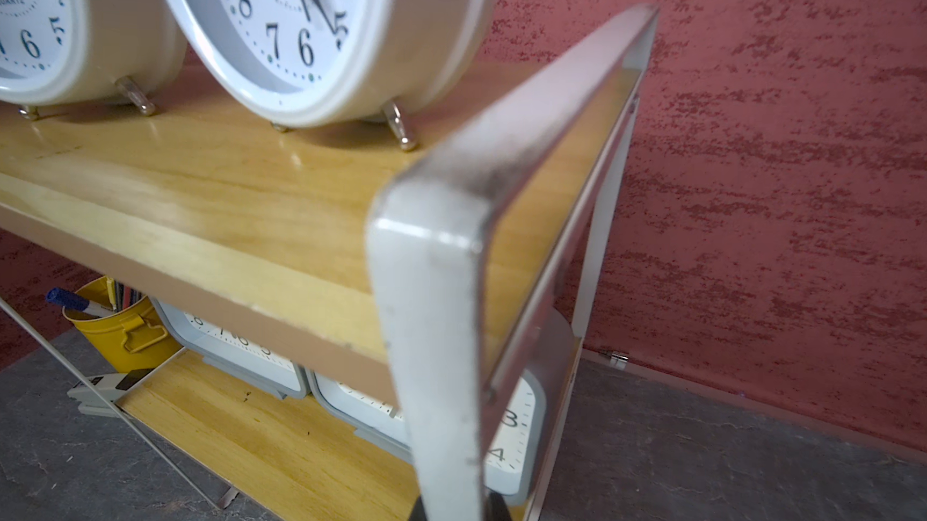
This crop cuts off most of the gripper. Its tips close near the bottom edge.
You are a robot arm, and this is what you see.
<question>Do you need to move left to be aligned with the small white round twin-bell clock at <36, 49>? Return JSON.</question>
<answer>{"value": true}</answer>
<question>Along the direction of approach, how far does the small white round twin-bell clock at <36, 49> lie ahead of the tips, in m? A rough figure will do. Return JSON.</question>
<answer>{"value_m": 0.09}</answer>
